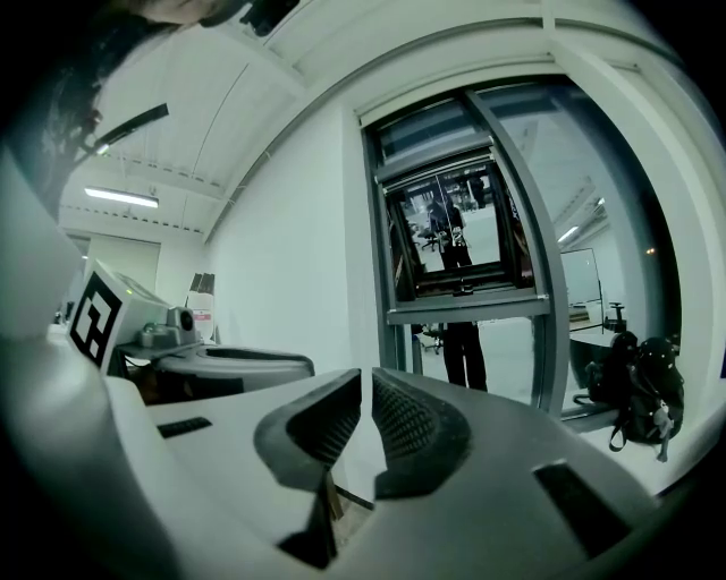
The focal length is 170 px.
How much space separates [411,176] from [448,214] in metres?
0.316

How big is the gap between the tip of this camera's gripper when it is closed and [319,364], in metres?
0.711

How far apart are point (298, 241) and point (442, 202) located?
784 millimetres

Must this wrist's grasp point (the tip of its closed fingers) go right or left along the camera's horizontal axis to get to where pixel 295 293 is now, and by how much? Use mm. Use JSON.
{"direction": "left", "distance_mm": 348}

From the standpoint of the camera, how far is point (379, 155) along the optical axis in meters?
1.098

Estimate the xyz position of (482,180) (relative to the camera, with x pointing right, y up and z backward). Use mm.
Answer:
(576, 512, -656)

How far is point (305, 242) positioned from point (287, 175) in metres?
0.698

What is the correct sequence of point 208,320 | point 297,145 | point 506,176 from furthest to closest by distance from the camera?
point 208,320 → point 297,145 → point 506,176

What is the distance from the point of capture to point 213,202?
1.938 meters

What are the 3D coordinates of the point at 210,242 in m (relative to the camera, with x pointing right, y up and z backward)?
(-3.134, 0.879, -2.751)

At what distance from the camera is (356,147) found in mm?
911

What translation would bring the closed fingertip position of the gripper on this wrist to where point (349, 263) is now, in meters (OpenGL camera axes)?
(-0.052, 0.148, -0.603)

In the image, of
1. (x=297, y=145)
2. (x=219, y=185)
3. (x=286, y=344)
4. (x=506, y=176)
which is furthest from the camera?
(x=219, y=185)

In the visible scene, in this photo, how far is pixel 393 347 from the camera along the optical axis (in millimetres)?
885

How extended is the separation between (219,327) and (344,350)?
7.033 ft

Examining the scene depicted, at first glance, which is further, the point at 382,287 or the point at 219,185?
the point at 219,185

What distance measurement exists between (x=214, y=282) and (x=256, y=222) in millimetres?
1657

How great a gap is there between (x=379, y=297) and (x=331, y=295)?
256 millimetres

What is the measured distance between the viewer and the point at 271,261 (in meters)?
1.035

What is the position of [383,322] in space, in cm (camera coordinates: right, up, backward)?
(10.0, -18.3, -84.3)

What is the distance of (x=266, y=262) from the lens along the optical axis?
108.5cm

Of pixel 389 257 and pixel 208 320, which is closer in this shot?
pixel 389 257

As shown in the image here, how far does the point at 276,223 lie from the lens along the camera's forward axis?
105.8 centimetres

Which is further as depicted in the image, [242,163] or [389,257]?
[242,163]

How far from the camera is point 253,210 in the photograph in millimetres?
1380

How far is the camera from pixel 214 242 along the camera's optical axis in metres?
2.406

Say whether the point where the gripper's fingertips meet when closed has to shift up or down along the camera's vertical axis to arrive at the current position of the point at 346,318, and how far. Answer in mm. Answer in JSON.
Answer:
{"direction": "down", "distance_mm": 76}
